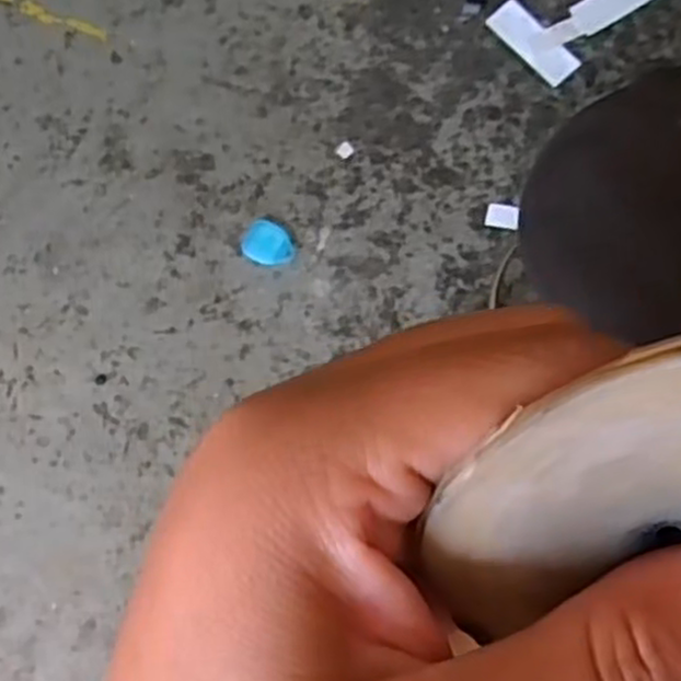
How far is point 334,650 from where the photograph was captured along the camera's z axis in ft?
0.31

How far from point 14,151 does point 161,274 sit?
34.9 cm

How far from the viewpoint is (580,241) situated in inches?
35.87

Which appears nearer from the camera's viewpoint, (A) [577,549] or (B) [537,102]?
(A) [577,549]

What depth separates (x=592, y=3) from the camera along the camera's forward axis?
1471 millimetres

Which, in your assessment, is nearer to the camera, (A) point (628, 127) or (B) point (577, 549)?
(B) point (577, 549)

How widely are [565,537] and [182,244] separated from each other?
133.8cm

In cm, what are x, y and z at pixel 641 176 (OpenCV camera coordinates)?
(30.0, -15.5, 89.8)

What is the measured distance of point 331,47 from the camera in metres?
1.47

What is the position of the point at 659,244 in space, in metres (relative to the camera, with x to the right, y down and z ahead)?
(0.320, -0.087, 0.888)

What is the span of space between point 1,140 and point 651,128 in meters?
1.07

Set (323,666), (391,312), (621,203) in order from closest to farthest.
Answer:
(323,666)
(621,203)
(391,312)

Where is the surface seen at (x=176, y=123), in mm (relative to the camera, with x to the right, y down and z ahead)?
(-291, -363, 1459)

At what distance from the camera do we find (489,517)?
0.341ft

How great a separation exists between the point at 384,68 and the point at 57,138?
576 mm

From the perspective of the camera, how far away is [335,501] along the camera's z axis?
95mm

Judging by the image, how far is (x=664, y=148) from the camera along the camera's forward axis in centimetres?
90.0

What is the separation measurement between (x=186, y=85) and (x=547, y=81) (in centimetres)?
60.4

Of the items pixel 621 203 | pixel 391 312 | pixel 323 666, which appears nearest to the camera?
pixel 323 666

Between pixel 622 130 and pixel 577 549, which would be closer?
pixel 577 549

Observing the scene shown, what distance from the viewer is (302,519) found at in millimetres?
94

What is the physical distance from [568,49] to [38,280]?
95.4cm

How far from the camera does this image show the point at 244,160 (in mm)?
1435
